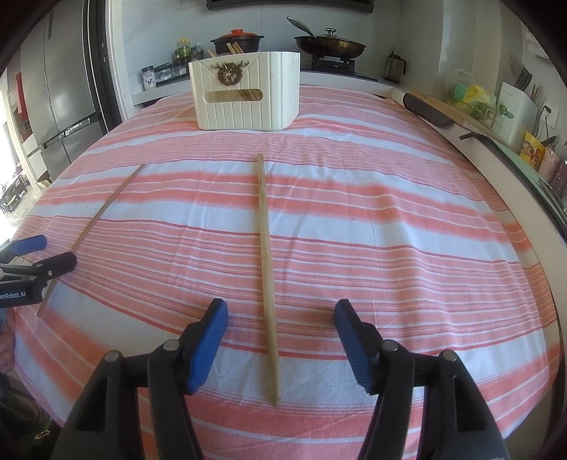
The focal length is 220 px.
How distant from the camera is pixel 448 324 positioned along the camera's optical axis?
0.106 m

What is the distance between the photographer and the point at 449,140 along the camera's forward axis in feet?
1.046

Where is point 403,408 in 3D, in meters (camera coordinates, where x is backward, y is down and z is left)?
(-0.041, 0.047, -0.036)

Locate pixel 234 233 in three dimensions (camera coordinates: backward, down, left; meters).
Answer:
(-0.160, -0.008, 0.033)

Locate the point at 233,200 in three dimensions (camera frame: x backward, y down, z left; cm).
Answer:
(-18.6, -3.9, 4.1)

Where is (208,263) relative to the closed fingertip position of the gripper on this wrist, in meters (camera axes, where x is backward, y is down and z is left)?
(-0.013, -0.024, 0.049)

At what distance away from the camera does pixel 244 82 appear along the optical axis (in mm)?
240

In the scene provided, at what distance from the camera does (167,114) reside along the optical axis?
40.7 cm

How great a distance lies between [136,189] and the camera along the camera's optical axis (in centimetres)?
20.6

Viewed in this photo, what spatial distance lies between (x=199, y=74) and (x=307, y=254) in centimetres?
30.9

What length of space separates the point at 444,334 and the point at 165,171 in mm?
310

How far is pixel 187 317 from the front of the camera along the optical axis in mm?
116

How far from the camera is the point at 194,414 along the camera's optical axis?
78 millimetres

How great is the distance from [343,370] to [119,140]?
1.747 ft

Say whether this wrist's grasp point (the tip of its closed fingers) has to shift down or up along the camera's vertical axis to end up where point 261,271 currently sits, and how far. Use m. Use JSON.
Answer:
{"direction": "up", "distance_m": 0.020}

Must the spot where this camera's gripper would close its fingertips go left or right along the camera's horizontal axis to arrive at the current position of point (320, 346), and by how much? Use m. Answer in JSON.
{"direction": "right", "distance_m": 0.021}

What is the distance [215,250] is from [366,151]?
229 millimetres

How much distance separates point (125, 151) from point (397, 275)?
1.384 feet

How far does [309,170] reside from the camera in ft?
0.720

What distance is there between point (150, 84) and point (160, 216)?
914mm

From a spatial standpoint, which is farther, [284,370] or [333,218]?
[333,218]

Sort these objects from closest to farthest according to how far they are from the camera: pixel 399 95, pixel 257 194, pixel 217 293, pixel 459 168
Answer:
1. pixel 217 293
2. pixel 257 194
3. pixel 459 168
4. pixel 399 95

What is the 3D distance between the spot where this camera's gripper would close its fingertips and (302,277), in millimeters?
22

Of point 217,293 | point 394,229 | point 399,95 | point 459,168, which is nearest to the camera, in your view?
point 217,293

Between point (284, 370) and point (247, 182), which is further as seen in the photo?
point (247, 182)

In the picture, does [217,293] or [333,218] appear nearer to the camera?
[217,293]

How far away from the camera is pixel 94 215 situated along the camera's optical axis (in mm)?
180
